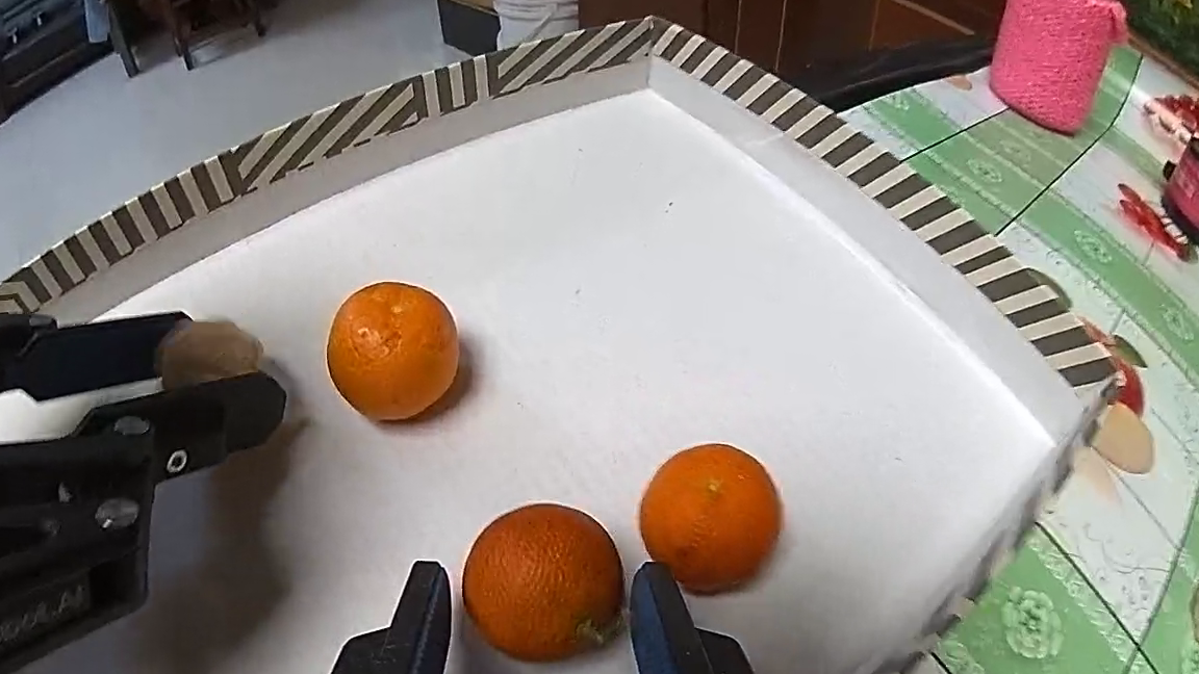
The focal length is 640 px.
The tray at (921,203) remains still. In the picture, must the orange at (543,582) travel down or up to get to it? up
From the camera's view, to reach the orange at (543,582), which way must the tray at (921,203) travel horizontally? left
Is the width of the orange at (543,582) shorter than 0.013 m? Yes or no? no
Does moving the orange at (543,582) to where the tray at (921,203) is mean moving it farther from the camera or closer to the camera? farther
